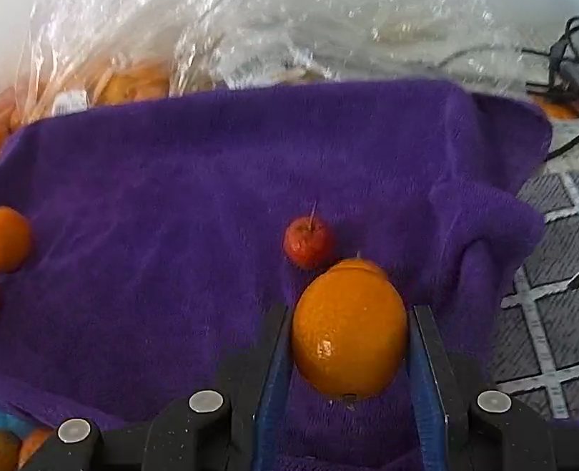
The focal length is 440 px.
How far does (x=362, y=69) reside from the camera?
26.8cm

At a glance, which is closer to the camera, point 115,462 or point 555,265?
point 115,462

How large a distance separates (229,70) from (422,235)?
0.579ft

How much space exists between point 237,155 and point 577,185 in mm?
196

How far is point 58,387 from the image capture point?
0.186 meters

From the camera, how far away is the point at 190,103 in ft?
0.889

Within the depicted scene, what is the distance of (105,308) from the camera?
21.1 centimetres

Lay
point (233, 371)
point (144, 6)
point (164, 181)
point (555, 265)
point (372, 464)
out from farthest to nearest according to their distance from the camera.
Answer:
point (144, 6) → point (164, 181) → point (555, 265) → point (372, 464) → point (233, 371)

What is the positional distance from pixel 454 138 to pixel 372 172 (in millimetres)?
51

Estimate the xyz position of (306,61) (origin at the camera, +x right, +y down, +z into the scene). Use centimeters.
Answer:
(0.9, -11.3, 27.1)

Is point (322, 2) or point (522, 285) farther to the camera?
point (322, 2)

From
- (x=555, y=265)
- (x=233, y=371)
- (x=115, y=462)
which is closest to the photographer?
(x=115, y=462)

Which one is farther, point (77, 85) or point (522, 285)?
point (77, 85)

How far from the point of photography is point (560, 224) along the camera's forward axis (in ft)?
0.585

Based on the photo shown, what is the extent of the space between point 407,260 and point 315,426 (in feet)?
0.270

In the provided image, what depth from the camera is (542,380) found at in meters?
0.139

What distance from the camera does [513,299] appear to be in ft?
0.547

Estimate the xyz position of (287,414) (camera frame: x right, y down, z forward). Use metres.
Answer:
(-0.002, 0.067, 0.156)

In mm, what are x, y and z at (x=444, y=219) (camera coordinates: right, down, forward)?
(60, -6, 163)

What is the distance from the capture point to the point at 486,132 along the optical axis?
209 millimetres

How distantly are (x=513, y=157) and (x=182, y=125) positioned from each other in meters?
0.203

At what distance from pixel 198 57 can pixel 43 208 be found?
159 mm

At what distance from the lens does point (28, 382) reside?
0.190 meters
